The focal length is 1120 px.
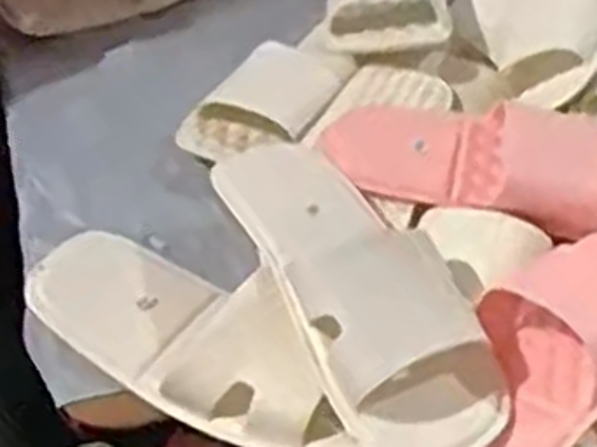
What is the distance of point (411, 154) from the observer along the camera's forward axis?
2.674ft

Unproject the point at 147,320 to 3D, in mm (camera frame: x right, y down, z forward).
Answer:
(-100, 65, 750)

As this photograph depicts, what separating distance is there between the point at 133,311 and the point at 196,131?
22.2 centimetres

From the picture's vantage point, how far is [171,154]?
3.051ft

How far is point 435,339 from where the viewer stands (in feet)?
2.142

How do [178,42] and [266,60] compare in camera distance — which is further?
[178,42]

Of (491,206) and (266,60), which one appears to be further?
(266,60)

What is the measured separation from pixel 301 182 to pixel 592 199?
0.658ft

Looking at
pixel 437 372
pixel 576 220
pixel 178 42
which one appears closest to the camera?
pixel 437 372

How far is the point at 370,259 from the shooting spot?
2.244 ft

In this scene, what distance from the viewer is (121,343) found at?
2.425 ft

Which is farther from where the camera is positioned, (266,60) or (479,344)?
(266,60)

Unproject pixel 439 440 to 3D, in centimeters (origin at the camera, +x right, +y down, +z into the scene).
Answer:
(8.2, 12.6, 64.1)

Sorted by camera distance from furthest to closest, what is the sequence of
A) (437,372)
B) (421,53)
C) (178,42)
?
(178,42), (421,53), (437,372)

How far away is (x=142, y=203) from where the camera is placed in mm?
865

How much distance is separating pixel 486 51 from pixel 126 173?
0.331 metres

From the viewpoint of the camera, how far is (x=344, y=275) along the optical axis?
0.681 m

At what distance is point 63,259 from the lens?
0.790m

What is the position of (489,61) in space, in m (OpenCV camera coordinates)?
(0.160, -0.134, 0.938)

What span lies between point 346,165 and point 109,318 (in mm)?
201

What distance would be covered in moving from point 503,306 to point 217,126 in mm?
324

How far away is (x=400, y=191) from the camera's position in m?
0.798

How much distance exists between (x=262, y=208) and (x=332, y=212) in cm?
4.8
